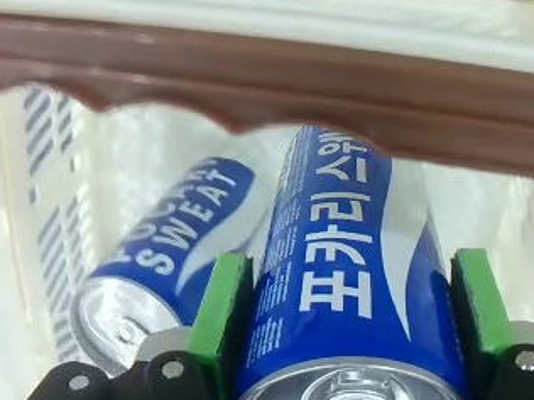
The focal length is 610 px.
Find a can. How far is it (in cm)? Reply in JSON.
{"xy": [350, 383], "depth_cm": 10.4}
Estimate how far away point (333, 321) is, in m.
0.111
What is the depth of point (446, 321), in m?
0.121
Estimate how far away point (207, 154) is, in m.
0.334
